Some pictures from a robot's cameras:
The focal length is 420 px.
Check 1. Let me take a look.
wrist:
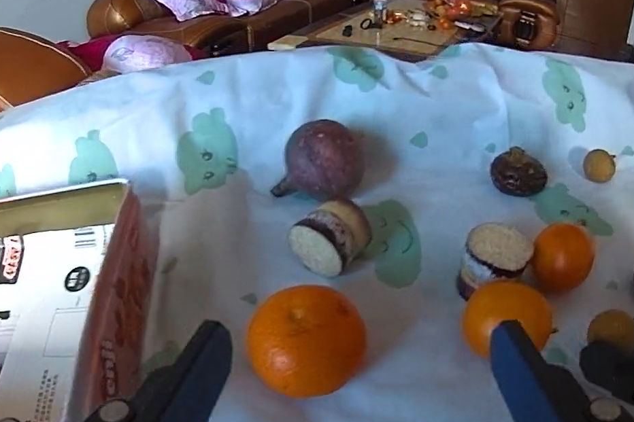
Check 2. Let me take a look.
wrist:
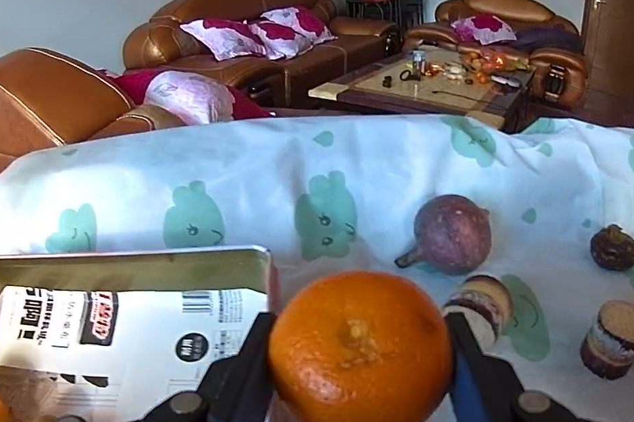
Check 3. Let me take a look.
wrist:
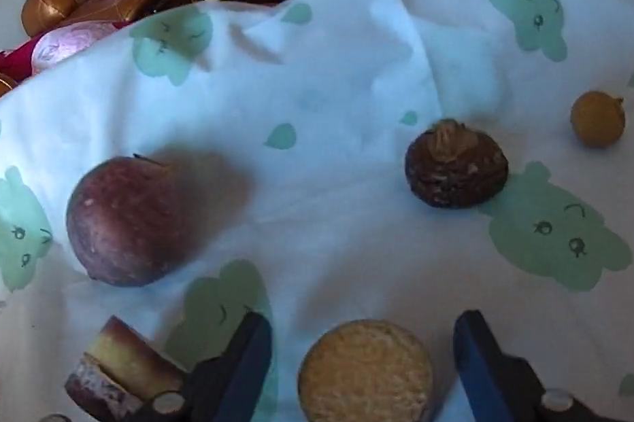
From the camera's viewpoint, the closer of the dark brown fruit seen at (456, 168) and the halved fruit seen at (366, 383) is the halved fruit.
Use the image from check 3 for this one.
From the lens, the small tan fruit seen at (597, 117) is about 15.7cm away.
